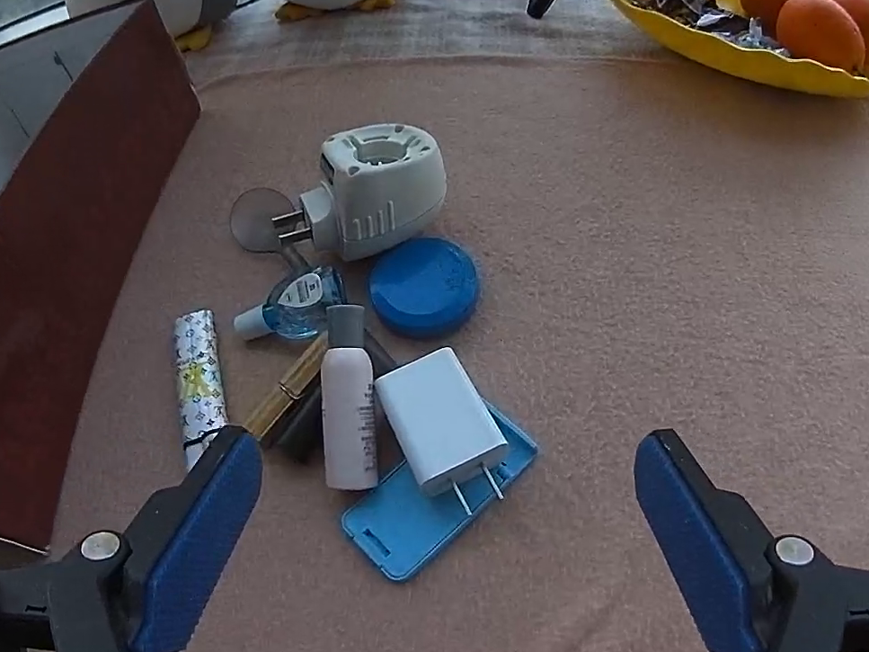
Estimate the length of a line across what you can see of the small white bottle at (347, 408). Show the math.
Actual span ≈ 7.2 cm
Opposite edges: (344, 305), (351, 489)
Span in the image = √((351 - 344)² + (489 - 305)²) = 184 px
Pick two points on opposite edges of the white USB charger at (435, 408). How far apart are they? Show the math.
Actual span ≈ 4.9 cm
Opposite edges: (412, 362), (470, 478)
Span in the image = √((470 - 412)² + (478 - 362)²) = 130 px
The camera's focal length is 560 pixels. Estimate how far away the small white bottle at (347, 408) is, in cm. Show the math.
Distance = focal length × actual span / span in the image = 560 × 7.2 / 184 = 21.9 cm
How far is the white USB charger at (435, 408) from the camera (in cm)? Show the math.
Distance = focal length × actual span / span in the image = 560 × 4.9 / 130 = 21.1 cm
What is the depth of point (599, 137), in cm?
31.6
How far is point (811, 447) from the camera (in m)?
0.202
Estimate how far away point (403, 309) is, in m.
0.244
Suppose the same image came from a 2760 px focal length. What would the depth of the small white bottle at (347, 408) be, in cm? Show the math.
Distance = focal length × actual span / span in the image = 2760 × 7.2 / 184 = 108.0 cm
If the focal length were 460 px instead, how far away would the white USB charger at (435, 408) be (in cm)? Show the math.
Distance = focal length × actual span / span in the image = 460 × 4.9 / 130 = 17.3 cm
